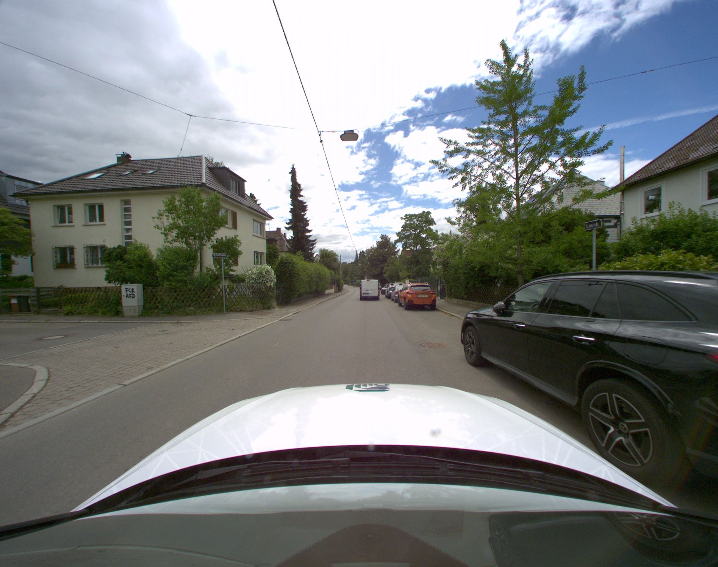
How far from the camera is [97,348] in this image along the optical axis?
23.7 ft

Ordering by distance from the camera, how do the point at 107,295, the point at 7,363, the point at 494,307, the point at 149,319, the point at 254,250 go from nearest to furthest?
the point at 494,307
the point at 7,363
the point at 149,319
the point at 107,295
the point at 254,250

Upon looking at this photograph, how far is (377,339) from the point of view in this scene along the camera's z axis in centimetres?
742

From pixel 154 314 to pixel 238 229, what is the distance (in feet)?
32.1

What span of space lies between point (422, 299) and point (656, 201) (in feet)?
44.4

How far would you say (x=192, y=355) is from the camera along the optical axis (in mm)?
6281

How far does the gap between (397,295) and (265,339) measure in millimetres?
14771

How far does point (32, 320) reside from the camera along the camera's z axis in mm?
11762

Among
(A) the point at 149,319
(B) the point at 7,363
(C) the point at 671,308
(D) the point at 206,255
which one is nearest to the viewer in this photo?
(C) the point at 671,308

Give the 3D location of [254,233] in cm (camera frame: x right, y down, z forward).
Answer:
(-958, -417, 2349)

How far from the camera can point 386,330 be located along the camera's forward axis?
865 centimetres

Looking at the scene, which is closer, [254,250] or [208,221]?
[208,221]

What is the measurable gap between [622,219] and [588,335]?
20.2m

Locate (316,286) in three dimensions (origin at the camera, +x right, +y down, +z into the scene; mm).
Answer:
(-5019, 507, 28360)

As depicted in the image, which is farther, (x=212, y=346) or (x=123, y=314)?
(x=123, y=314)

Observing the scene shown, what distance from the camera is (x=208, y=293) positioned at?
13.1 metres

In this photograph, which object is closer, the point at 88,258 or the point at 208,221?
the point at 208,221

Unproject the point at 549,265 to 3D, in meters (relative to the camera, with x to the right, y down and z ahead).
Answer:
(7.59, -0.65, 10.98)

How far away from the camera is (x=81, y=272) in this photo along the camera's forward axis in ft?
57.3

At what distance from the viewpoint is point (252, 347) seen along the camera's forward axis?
682 centimetres

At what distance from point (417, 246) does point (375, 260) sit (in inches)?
1265

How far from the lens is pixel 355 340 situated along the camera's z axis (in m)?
7.31

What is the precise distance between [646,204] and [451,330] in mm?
16541
